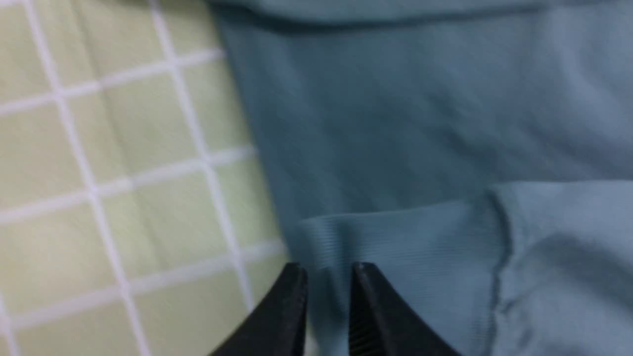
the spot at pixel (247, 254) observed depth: 18 cm
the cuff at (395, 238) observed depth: 16 cm
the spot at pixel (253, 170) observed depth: 18 cm
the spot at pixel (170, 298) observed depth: 18 cm
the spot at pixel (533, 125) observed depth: 18 cm
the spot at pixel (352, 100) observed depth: 18 cm
